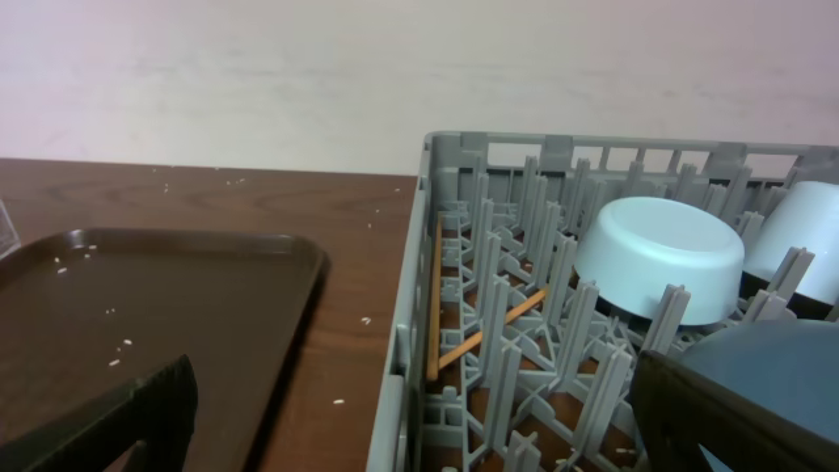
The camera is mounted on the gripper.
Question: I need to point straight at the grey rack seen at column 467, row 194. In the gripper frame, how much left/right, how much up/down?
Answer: 5.8 cm right / 9.6 cm down

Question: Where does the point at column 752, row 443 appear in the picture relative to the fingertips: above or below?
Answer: Below

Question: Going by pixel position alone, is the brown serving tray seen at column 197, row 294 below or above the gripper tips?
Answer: Above

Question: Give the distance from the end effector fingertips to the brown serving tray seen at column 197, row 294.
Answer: Approximately 34.6 cm

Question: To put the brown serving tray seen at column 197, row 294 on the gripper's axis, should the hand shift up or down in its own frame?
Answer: Down

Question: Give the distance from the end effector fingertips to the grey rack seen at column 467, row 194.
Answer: Approximately 42.3 cm

